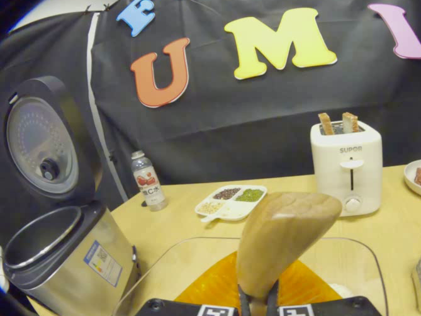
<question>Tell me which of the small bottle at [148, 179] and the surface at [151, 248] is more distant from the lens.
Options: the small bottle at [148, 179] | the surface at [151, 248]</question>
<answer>the small bottle at [148, 179]</answer>
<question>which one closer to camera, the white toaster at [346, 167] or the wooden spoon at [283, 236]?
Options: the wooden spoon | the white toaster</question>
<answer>the wooden spoon</answer>
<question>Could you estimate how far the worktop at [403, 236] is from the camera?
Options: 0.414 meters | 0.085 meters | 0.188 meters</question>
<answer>0.188 meters</answer>
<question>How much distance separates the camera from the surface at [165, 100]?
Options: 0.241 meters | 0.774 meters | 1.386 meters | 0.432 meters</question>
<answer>0.774 meters</answer>
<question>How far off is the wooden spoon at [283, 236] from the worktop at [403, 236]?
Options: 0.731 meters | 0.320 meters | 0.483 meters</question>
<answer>0.320 meters</answer>
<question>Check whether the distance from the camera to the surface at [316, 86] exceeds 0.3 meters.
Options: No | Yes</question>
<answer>Yes</answer>
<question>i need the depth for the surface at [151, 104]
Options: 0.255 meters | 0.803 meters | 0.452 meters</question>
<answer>0.803 meters</answer>
